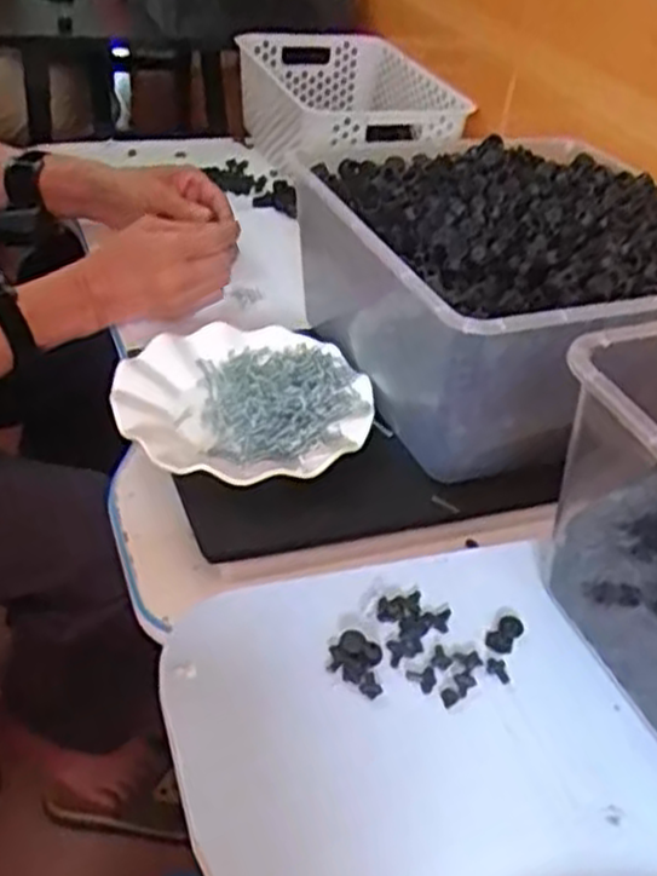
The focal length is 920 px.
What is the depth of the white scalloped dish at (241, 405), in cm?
66.7
